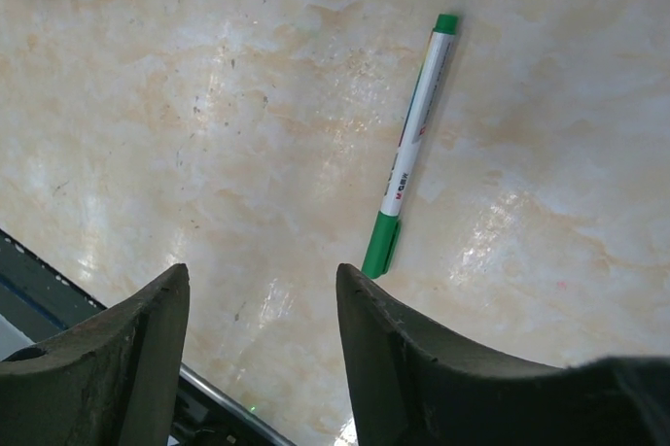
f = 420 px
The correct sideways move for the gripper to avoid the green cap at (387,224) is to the left.
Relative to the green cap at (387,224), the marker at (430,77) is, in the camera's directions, 11mm right, 69mm up and 35mm back.
